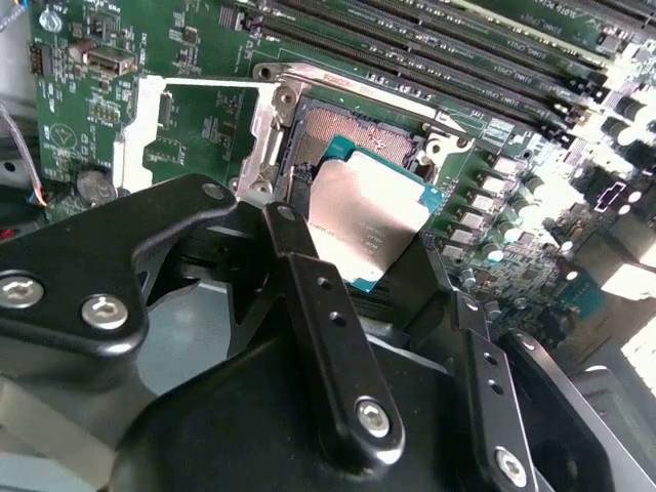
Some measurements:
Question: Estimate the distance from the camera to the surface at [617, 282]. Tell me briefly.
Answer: Close to 7.7 inches.

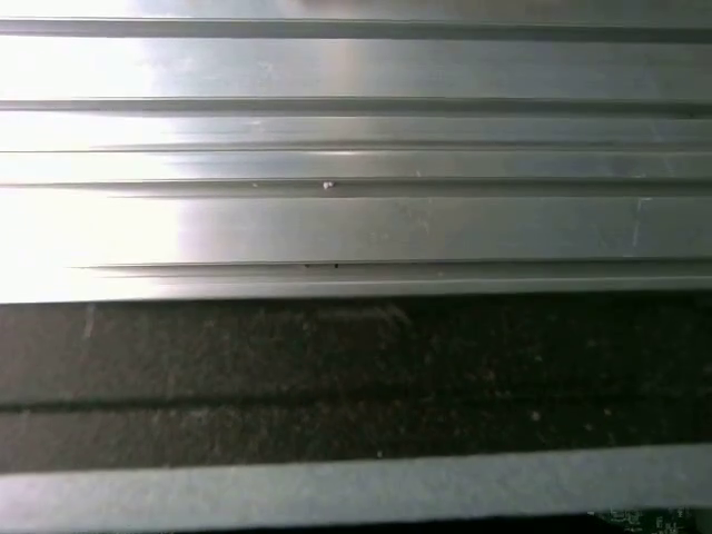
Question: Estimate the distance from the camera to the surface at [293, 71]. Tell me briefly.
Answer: Close to 8.5 inches.

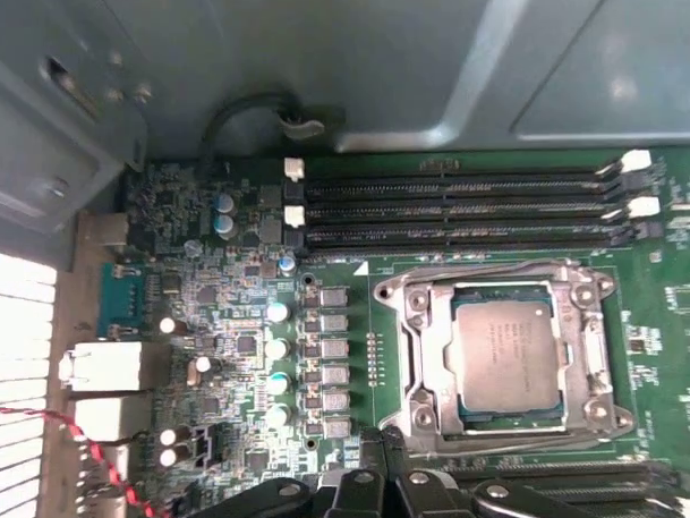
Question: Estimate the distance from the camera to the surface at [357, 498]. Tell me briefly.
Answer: Close to 3.7 inches.

